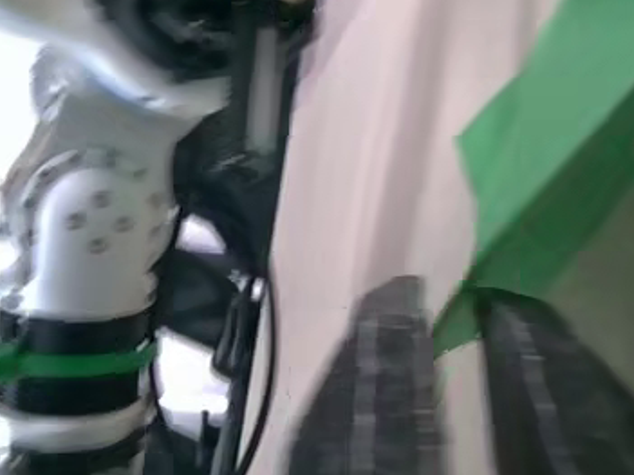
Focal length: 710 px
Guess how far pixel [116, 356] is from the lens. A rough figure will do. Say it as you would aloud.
twenty-eight centimetres
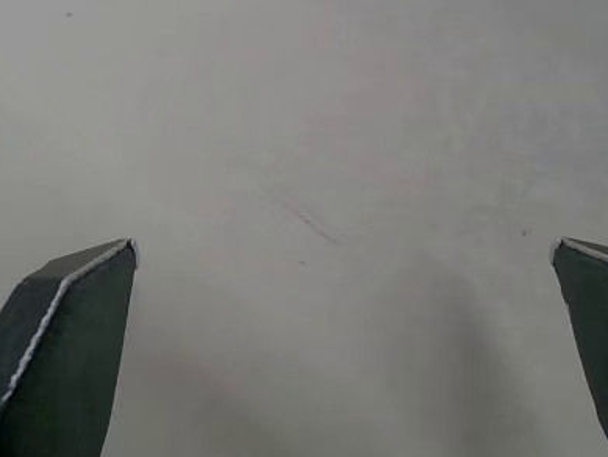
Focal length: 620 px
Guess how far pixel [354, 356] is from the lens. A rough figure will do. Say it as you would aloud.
thirteen centimetres
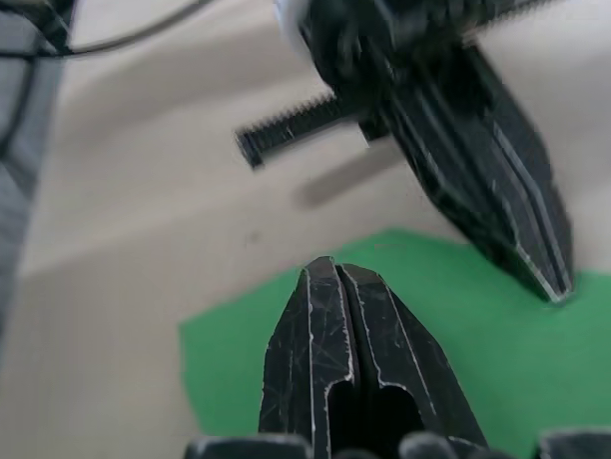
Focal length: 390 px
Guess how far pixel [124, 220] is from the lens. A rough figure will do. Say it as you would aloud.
eighteen centimetres
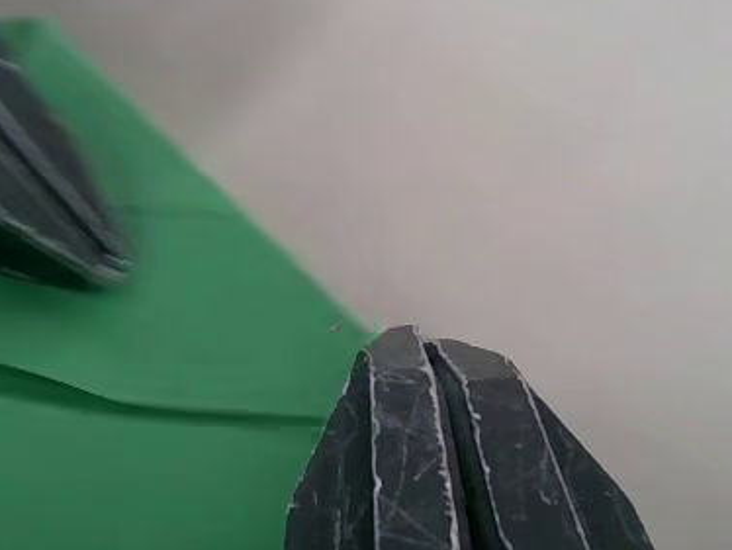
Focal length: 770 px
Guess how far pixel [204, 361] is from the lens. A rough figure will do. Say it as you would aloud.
eleven centimetres
